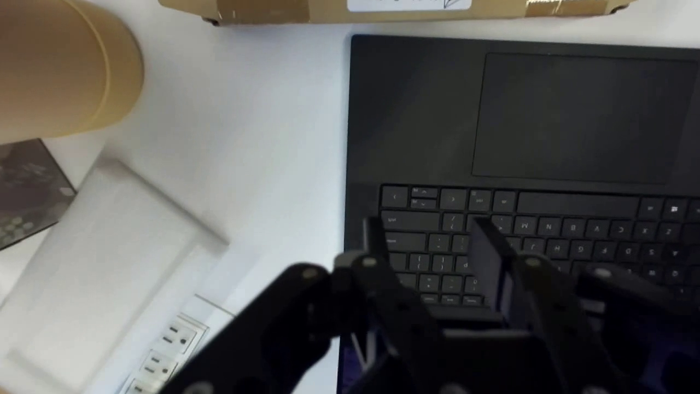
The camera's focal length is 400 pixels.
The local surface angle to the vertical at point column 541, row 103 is 89°.
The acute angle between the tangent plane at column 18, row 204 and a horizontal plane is 89°.
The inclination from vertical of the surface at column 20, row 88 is 2°.
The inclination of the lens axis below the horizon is 73°.
